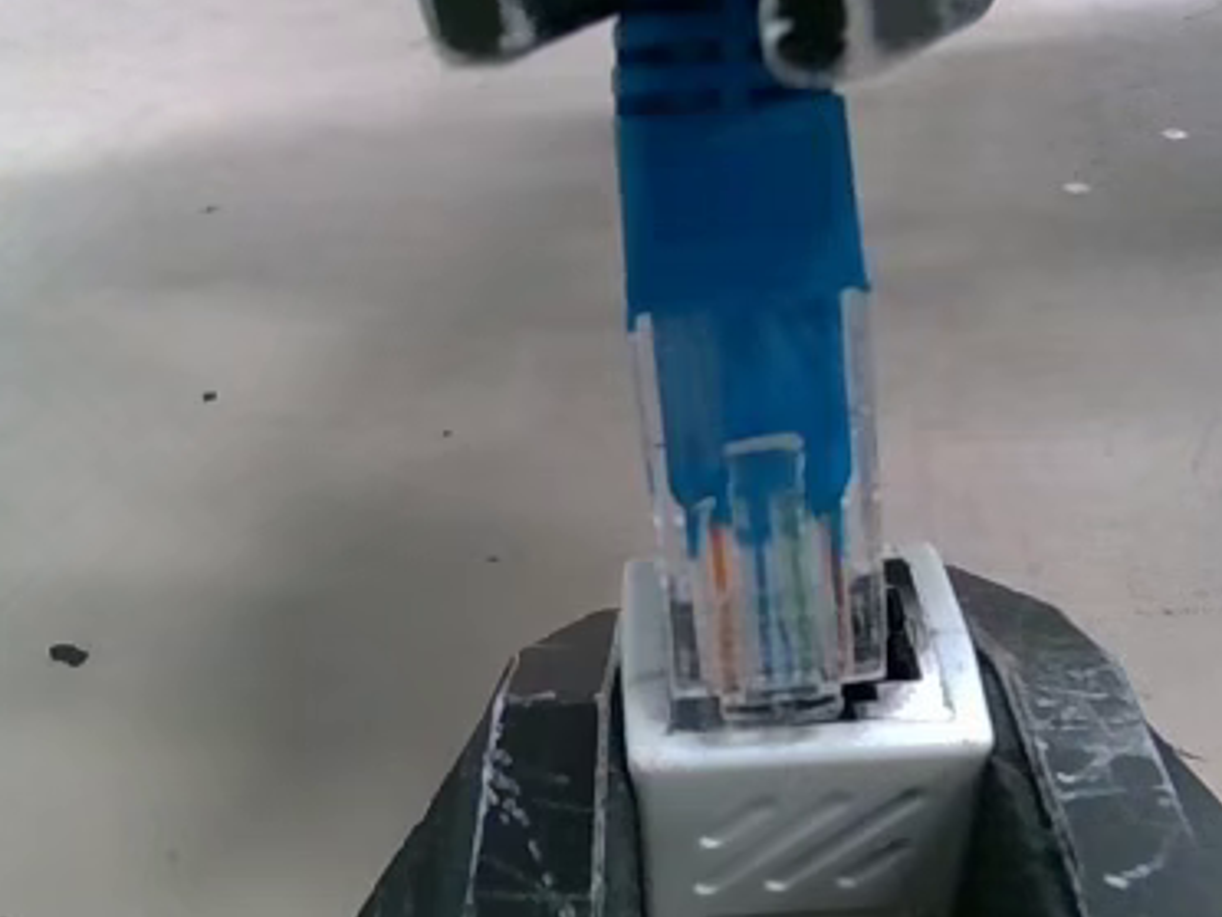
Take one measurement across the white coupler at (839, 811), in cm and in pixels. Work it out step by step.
Actual span ≈ 1.8 cm
Edges: (643, 825), (974, 803)
Apparent span = sqrt((974 - 643)^2 + (825 - 803)^2) = 332 px
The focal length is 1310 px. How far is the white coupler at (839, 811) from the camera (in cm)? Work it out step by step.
Depth = focal length * actual span / apparent span = 1310 * 1.8 / 332 = 7.1 cm
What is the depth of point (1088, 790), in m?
0.067
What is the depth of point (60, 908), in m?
0.102
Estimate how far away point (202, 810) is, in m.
0.108
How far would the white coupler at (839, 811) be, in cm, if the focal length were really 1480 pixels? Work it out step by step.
Depth = focal length * actual span / apparent span = 1480 * 1.8 / 332 = 8.0 cm
